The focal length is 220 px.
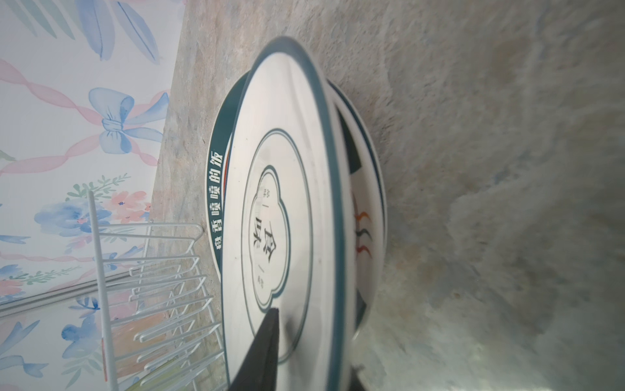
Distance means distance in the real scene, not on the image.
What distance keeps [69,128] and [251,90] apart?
1.494 feet

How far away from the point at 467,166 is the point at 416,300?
0.06 m

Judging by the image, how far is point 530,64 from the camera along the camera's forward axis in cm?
7.4

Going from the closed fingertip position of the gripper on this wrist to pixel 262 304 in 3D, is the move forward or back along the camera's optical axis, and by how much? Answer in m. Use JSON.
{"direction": "forward", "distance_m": 0.031}

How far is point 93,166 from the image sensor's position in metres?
0.46

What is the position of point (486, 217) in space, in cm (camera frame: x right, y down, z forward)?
(7.5, 0.8, 8.6)

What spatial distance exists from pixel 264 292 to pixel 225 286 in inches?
2.80

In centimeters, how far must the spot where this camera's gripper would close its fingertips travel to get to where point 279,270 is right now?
2.5

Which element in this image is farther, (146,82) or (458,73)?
(146,82)

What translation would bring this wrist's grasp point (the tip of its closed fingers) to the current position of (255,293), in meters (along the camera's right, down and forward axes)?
(-0.024, 0.007, 0.043)

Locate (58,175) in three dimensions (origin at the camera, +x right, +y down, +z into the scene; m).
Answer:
(-0.480, -0.037, 0.442)

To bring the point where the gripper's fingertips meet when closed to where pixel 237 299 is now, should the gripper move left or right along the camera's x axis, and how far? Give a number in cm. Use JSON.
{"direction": "left", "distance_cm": 4.2}

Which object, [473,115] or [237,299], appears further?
[237,299]

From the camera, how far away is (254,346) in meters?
0.07

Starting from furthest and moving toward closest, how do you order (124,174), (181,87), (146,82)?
(124,174)
(146,82)
(181,87)

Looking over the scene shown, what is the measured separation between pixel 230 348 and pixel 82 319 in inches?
37.21

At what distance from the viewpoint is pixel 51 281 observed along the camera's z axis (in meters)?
0.69

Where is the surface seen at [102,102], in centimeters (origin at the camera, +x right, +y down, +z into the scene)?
(-33.3, -15.0, 37.8)

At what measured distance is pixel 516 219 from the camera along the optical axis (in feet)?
0.26

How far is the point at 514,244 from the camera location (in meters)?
0.08

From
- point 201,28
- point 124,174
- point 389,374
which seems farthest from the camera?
point 124,174

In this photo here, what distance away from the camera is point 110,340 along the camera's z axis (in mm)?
160

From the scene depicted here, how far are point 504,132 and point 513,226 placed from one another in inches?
1.29

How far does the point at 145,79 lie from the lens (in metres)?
0.38

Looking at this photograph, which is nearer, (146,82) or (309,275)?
(309,275)

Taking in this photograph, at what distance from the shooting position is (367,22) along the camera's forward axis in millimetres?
115

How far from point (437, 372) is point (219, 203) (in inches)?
7.56
